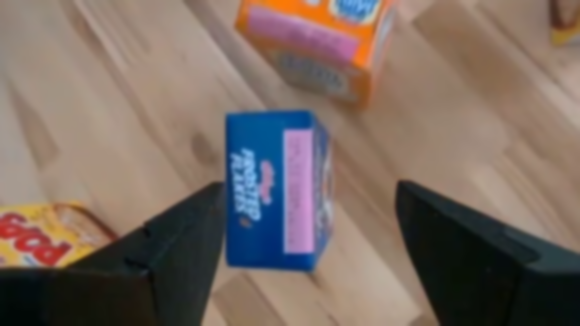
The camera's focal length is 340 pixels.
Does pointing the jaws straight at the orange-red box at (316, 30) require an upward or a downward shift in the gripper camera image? up
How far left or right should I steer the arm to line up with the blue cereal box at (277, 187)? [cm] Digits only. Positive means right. -1.3
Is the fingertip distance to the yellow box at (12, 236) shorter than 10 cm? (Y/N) N.
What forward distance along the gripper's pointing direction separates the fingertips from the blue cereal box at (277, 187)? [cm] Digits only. 4.1
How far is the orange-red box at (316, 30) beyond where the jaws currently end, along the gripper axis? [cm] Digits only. 6.9
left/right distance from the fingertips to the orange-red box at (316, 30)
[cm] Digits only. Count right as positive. +0.5
